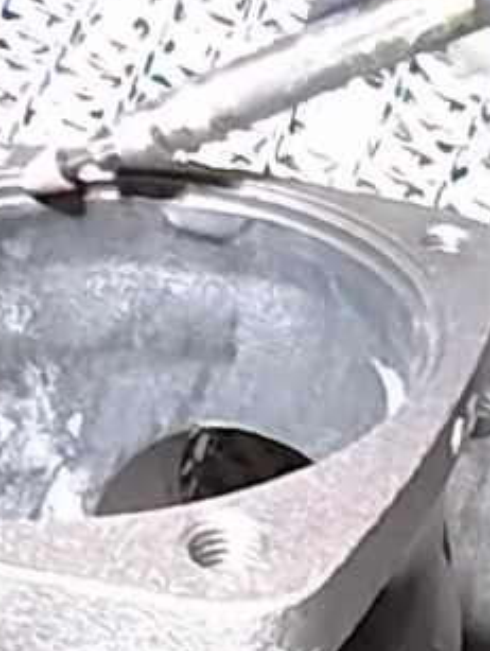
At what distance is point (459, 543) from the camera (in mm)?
322

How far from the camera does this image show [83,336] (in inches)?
12.42

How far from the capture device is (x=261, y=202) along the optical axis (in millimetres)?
293

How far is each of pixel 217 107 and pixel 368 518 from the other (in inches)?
4.84

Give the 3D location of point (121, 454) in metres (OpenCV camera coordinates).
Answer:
(-0.032, 0.033, 0.327)

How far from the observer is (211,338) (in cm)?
31.2

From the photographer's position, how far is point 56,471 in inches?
13.10

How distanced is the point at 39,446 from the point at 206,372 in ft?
0.161

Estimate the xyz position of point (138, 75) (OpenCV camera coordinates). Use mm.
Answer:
(-40, -94, 463)

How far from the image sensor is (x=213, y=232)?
300 mm

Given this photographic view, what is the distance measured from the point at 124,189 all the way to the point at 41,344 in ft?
0.149

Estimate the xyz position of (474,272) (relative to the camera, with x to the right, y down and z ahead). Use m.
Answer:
(0.046, -0.011, 0.254)

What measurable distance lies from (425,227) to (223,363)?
0.222 feet

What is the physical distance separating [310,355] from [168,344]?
37mm

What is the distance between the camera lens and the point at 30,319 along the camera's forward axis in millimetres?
312

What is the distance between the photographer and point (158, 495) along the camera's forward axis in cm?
36.8

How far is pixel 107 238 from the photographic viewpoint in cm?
30.6
